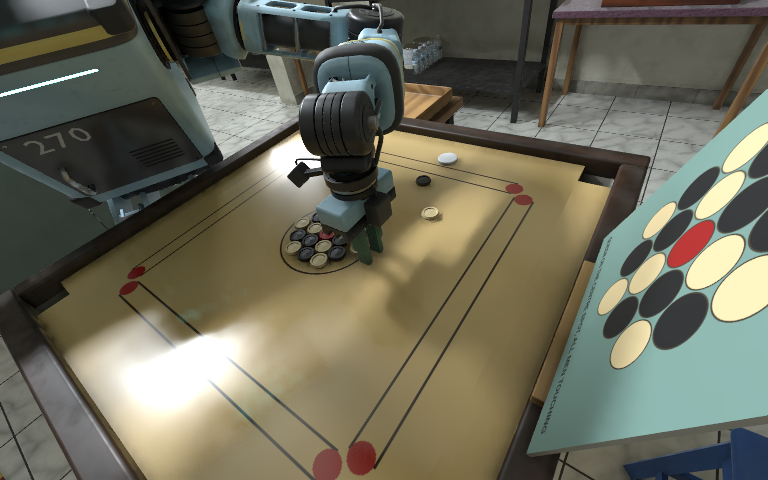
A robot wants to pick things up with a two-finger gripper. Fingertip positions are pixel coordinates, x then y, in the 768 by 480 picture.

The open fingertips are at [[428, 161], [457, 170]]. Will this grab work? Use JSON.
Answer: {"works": false, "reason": "slips"}

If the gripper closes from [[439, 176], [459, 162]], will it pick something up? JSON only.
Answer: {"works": false, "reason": "slips"}

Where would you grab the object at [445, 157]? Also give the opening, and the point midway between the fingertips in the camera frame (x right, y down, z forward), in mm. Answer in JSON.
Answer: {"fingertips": [[434, 156], [462, 165]], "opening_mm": 70, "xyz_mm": [133, -164, 700]}

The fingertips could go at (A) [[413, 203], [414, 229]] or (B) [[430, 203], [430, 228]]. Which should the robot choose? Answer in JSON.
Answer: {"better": "B", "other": "misses"}

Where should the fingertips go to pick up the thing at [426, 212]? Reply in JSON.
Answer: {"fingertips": [[416, 216], [446, 214]]}

